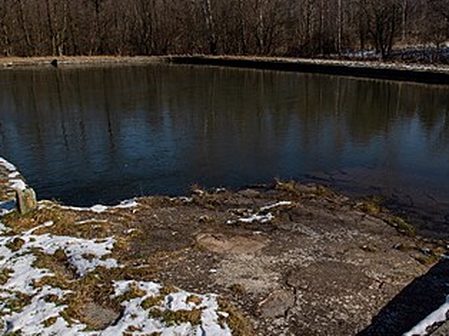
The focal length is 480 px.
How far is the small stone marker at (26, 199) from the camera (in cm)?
517.6
